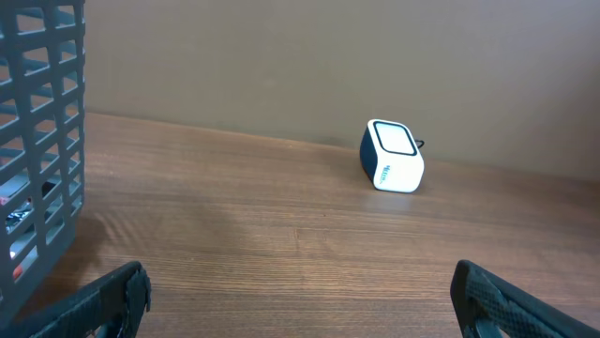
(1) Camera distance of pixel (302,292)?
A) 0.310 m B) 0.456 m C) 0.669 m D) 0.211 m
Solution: A
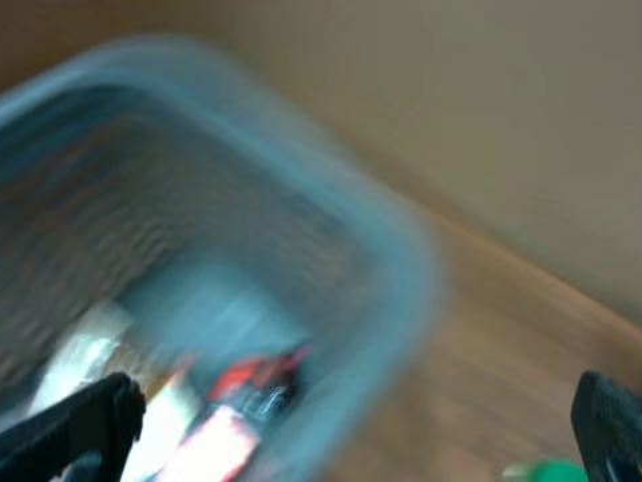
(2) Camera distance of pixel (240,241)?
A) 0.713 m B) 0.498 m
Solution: B
